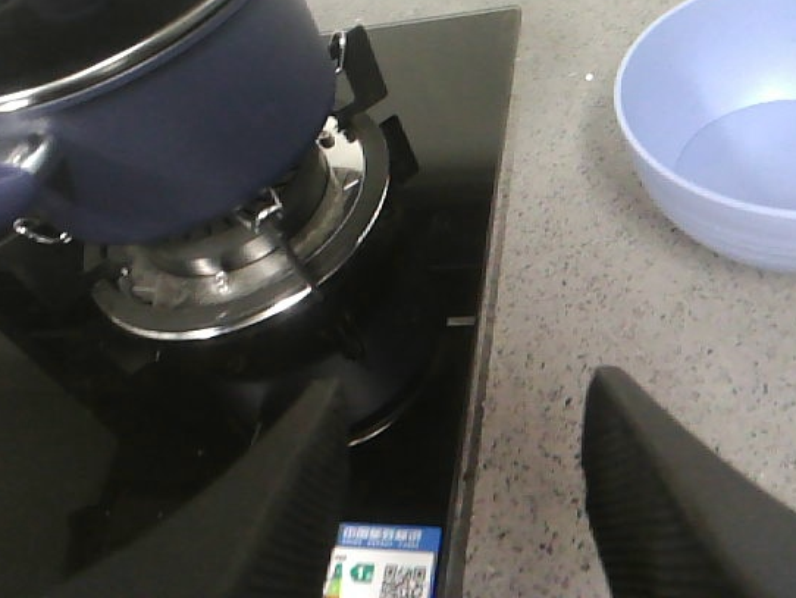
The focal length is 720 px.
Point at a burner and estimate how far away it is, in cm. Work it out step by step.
Location: (238, 271)
Opposite edges: (113, 319), (388, 171)
Span in the image = sqrt((388 - 113)^2 + (319 - 171)^2) = 312 px
Physical span ≈ 16.1 cm
Distance from the camera = focal length * physical span / span in the image = 720 * 16.1 / 312 = 37.2 cm
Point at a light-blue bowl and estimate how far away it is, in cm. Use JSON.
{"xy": [774, 99], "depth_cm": 35.7}
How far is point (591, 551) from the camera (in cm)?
25.6
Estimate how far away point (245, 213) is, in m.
0.335
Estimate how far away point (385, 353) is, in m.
0.327
